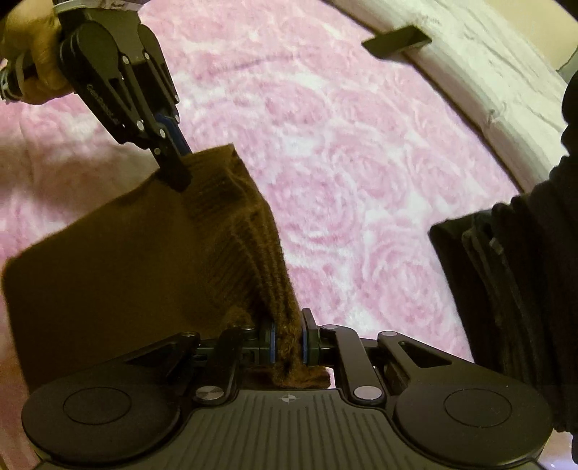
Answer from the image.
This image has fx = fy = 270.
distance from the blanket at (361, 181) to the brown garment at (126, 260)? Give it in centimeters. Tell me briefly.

I'd say 25.5 cm.

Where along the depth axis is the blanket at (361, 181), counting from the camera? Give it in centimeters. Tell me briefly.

29.7 cm from the camera.

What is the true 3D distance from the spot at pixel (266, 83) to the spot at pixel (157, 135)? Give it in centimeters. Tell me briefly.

Close to 22.7 cm.

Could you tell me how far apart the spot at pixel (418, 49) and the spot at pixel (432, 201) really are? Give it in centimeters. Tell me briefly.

Roughly 41.5 cm.

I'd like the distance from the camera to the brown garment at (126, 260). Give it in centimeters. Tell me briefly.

The depth is 19.7 cm.

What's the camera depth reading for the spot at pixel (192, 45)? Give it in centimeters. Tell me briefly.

34.5 cm, roughly.

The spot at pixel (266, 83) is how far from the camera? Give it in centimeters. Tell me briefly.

33.1 cm.

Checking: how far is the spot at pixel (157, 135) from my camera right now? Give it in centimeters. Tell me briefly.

17.1 cm or so.

